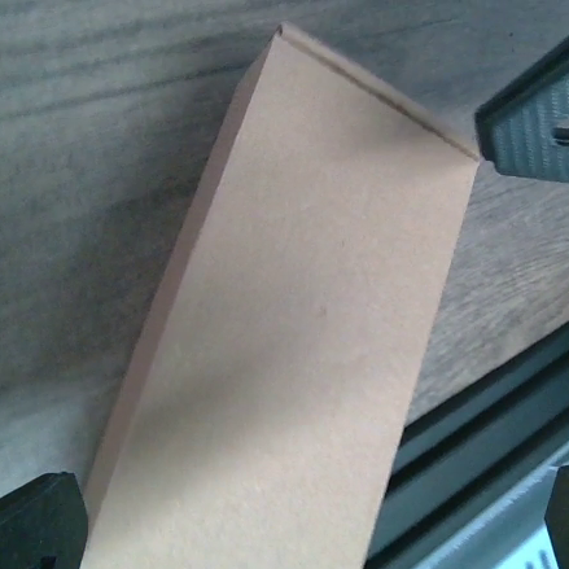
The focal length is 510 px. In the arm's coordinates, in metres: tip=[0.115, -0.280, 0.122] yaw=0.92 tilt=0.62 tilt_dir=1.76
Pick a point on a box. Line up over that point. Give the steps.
Box: at (235, 491)
Where the gripper would land: (224, 434)
Gap right in the picture ≈ 0.003 m
Gap up in the picture ≈ -0.018 m
Picture right, in the arm's axes = (cos(yaw), sin(yaw)) = (cos(0.92), sin(0.92)) = (0.606, 0.796)
Picture up, in the arm's axes = (-sin(yaw), cos(yaw)) = (-0.796, 0.606)
Move = gap right × picture right + gap up × picture up = 0.003 × (0.606, 0.796) + (-0.018) × (-0.796, 0.606) = (0.016, -0.009) m
Target = tip + move = (0.115, -0.280) + (0.016, -0.009) = (0.131, -0.289) m
Length of the move = √(0.016² + (-0.009)²) = 0.018 m
Already lined up (within 0.02 m)? 0.018 < 0.02, so yes
